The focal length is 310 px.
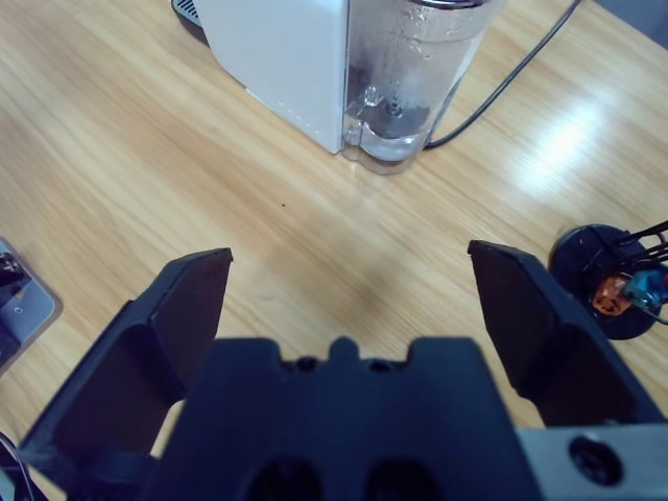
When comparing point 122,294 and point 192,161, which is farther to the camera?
point 192,161

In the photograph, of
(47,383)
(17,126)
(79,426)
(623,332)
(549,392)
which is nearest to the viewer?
(79,426)

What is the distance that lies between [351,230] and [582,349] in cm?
23.9

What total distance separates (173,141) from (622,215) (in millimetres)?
466

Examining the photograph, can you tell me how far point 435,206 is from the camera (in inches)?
12.13

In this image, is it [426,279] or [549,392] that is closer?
[549,392]

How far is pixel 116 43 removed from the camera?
0.345m

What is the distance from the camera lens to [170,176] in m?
0.304

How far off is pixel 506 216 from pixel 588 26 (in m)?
0.310

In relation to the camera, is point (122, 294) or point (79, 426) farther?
point (122, 294)

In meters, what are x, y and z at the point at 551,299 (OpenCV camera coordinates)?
(0.052, 0.008, 0.077)

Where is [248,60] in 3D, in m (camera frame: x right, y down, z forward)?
(-0.087, -0.191, 0.287)

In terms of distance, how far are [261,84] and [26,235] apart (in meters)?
0.263

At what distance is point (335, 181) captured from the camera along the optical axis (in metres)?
0.311

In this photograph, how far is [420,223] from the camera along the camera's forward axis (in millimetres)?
302

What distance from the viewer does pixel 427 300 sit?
0.283 meters

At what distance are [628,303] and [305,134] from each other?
325 mm

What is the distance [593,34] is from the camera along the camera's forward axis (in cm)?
37.9

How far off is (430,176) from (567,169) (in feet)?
0.487

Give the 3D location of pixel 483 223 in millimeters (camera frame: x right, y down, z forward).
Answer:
(139, -41, 305)

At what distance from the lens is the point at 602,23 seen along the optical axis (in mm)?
386

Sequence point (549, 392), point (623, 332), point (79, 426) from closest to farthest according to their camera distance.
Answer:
point (79, 426) → point (549, 392) → point (623, 332)

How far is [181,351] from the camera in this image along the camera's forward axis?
0.269 feet
